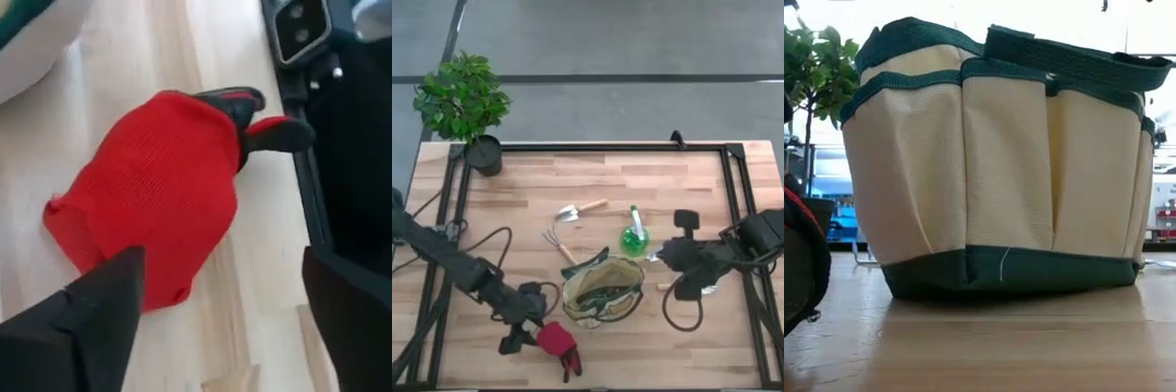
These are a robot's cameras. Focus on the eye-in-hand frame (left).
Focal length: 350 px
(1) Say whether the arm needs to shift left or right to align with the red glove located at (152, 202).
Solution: left
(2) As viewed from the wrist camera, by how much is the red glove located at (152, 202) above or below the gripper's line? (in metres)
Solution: 0.004 m up
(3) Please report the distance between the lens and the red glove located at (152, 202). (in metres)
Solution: 0.148 m
